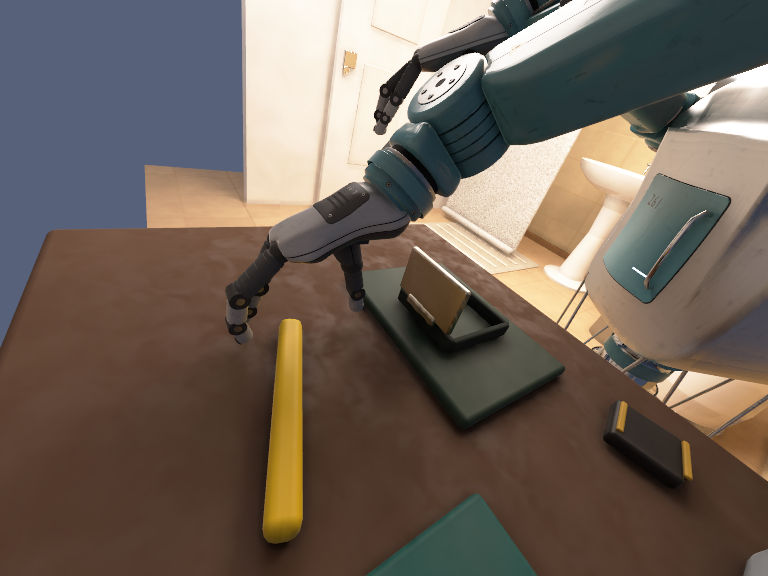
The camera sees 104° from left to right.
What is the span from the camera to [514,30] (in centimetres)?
32.4

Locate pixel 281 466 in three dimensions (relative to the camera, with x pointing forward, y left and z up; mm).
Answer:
(192, 65, -113)

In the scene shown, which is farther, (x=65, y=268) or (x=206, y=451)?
(x=65, y=268)

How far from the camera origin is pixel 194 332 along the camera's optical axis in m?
0.286

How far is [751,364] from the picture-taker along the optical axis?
439 millimetres

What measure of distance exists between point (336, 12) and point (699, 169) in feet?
7.918

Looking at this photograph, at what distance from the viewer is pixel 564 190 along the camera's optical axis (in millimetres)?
3223

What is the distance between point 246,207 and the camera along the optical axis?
94.34 inches

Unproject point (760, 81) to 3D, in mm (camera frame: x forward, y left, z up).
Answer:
(437, -544, 298)

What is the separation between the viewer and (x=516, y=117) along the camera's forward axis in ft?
0.681

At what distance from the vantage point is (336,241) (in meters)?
0.235

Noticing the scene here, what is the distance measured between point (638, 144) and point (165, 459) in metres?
3.715

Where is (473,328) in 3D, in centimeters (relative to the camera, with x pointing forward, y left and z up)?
(37.5, -11.1, -5.0)

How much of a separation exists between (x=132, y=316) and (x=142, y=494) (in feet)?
0.552

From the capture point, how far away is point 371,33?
2132 mm

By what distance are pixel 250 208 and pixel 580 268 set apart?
281.7 cm

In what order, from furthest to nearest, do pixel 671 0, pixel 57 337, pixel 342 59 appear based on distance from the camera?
pixel 342 59 > pixel 57 337 > pixel 671 0

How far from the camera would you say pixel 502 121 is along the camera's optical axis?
21.9 cm

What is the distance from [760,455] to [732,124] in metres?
2.058

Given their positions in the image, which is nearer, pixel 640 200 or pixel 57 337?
pixel 57 337

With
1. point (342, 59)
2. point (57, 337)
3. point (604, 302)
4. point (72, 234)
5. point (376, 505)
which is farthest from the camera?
point (342, 59)

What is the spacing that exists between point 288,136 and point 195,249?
2280mm

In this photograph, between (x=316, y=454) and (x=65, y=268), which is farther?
(x=65, y=268)
